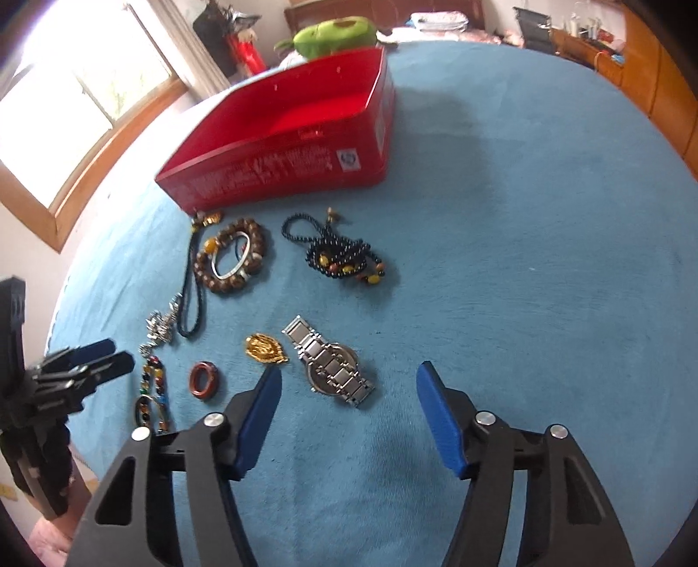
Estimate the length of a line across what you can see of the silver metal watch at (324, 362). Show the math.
Real span: about 2.8 cm
Opposite edges: (308, 380), (342, 345)
Apparent span = sqrt((342 - 308)^2 + (380 - 345)^2) = 49 px
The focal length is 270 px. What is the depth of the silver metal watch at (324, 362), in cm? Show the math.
Distance from the camera = focal length * real span / apparent span = 270 * 2.8 / 49 = 15.4 cm
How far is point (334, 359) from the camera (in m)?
0.144
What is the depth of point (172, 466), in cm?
5.9
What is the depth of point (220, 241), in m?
0.224
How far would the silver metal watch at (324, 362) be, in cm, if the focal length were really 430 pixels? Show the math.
Distance from the camera = focal length * real span / apparent span = 430 * 2.8 / 49 = 24.6 cm
